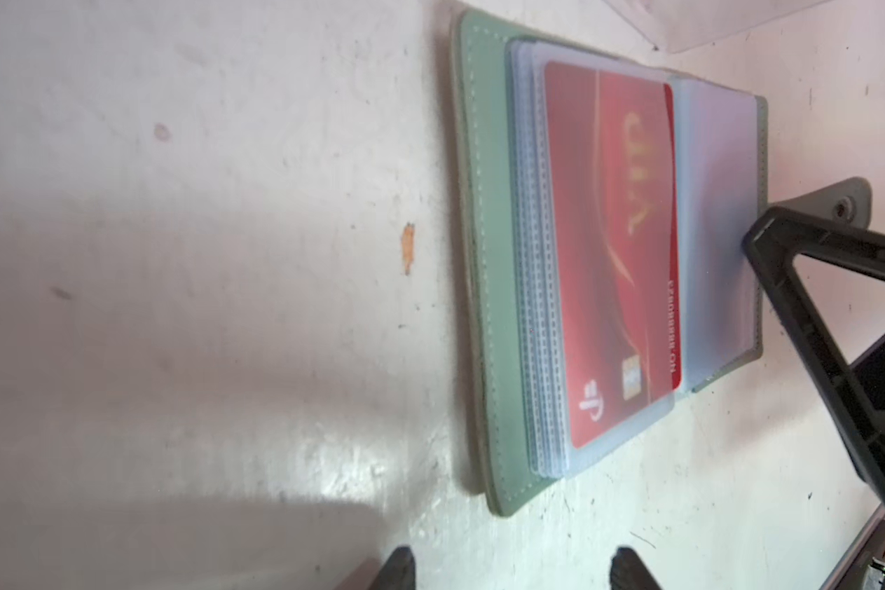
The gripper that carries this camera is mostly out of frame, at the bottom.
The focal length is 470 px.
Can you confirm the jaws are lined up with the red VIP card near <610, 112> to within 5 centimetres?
no

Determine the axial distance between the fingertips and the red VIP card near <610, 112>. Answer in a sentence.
The remaining forward travel before the fingers are even with the red VIP card near <610, 112> is 7.0 centimetres.

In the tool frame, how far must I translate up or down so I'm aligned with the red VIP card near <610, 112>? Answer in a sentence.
The up/down offset of the red VIP card near <610, 112> from the tool axis, in gripper coordinates, is 7.6 centimetres up.

